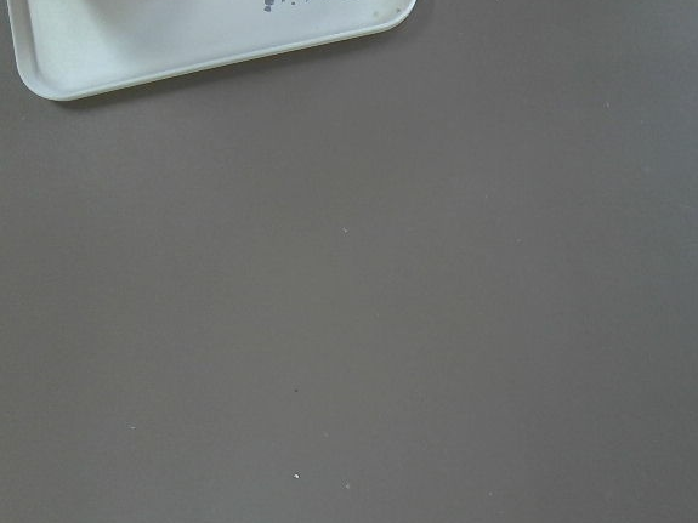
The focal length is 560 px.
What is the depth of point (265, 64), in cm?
42.2
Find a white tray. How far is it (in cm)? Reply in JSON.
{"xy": [219, 21], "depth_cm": 42.2}
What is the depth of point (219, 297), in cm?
41.7
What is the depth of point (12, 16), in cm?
43.1
